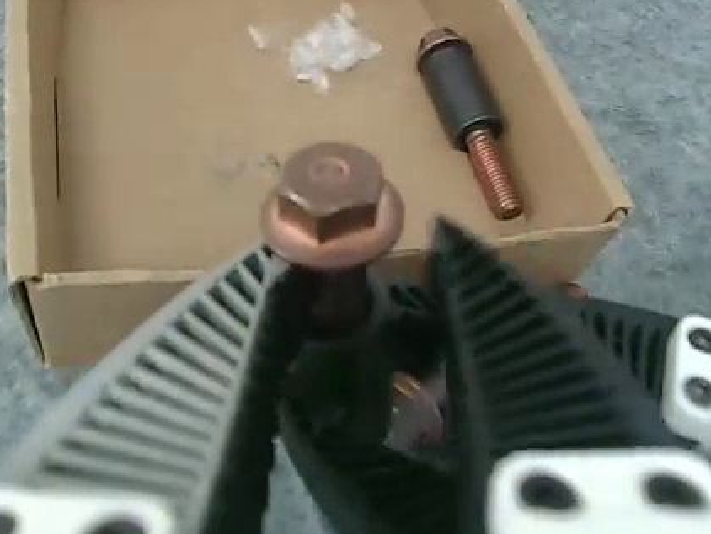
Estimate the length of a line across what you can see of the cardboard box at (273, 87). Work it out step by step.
Physical size ≈ 15.3 cm
Edges: (5, 133), (540, 42)
Apparent size = sqrt((540 - 5)^2 + (133 - 42)^2) = 543 px
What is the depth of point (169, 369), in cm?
9.2
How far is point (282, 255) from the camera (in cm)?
10.4
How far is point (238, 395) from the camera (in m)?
0.089
